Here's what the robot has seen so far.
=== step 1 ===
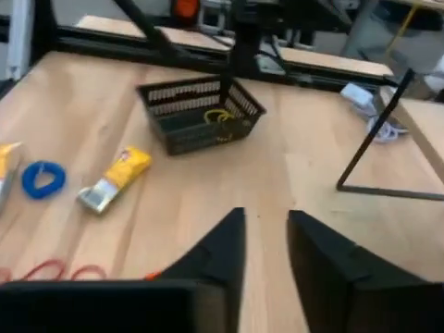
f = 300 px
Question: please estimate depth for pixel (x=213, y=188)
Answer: approx. 37.4 centimetres

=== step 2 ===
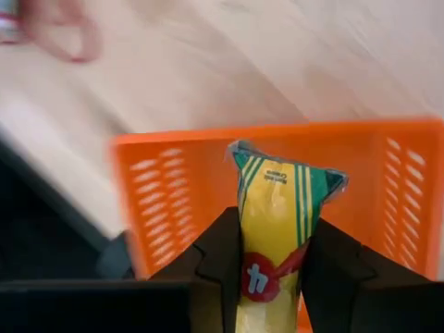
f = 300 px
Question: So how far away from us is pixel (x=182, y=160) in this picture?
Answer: approx. 19.7 centimetres

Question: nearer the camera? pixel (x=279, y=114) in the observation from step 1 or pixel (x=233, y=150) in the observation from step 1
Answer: pixel (x=233, y=150) in the observation from step 1

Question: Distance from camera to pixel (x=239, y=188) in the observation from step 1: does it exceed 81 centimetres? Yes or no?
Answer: no

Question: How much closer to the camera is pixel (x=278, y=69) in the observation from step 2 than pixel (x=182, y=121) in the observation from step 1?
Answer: 28.8 centimetres

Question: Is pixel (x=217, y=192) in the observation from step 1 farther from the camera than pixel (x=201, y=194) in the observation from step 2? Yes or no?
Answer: yes

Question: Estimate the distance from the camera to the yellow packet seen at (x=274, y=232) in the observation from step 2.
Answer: approx. 7.5 centimetres

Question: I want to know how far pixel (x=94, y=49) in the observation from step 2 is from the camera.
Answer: approx. 20.5 centimetres

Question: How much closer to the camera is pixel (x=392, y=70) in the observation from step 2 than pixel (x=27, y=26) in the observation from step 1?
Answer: 33.4 centimetres

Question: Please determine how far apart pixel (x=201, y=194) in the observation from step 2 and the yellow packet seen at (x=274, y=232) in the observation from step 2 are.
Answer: approx. 14.0 centimetres

